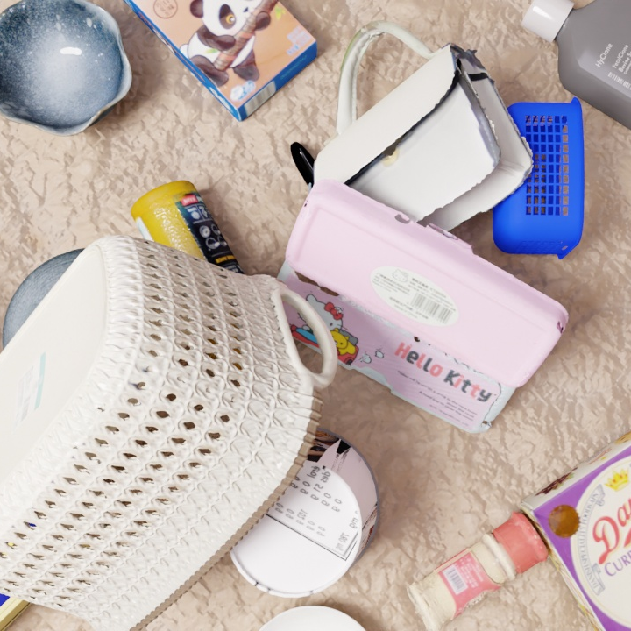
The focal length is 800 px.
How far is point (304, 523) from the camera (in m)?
0.506
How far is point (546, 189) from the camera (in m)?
0.598
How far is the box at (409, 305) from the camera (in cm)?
58.6
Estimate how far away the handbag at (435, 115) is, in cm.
59.8
